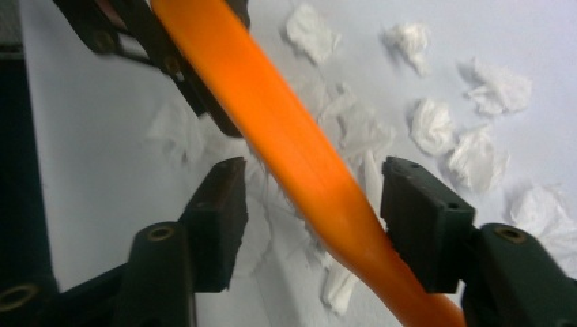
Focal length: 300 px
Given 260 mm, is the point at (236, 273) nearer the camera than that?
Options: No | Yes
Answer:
Yes
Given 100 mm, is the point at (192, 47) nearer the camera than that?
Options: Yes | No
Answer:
Yes
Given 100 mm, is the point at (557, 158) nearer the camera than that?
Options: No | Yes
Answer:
No
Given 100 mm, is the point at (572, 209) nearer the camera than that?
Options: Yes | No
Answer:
No
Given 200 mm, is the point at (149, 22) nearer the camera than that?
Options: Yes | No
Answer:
Yes
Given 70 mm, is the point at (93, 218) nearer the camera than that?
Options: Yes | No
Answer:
No
